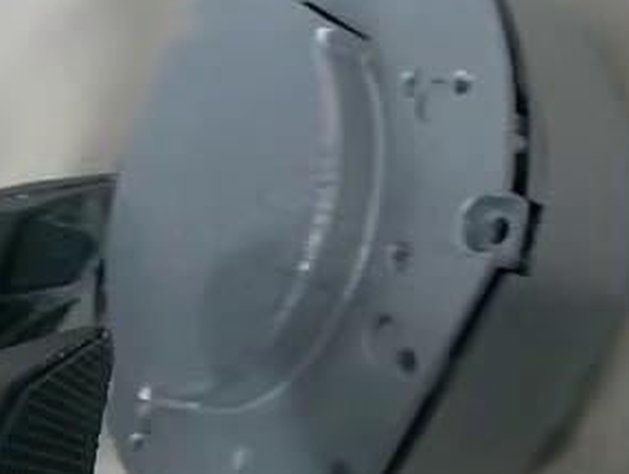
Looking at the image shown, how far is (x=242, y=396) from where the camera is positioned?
12.0 cm

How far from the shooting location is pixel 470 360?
91 mm

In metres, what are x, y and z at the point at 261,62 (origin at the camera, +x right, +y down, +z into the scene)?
(-0.007, -0.024, 0.118)

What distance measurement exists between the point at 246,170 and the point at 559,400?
5.3cm

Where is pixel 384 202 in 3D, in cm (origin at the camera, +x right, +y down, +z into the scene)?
(0.8, -0.4, 10.5)

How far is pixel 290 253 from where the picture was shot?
0.365 feet

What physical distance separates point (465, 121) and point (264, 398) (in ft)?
0.158

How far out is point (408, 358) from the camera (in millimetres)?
95

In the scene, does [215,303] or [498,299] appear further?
[215,303]

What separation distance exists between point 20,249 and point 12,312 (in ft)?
0.039

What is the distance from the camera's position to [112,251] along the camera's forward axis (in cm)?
14.5

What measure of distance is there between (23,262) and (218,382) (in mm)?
51

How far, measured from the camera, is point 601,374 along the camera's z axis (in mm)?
118

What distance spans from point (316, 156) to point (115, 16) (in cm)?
16.1

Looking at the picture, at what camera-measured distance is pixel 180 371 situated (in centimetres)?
13.0

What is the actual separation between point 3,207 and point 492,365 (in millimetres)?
95

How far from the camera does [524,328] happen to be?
3.70 inches

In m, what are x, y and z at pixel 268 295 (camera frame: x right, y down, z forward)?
(-0.006, 0.008, 0.114)

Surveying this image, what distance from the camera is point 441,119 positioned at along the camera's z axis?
0.096 m
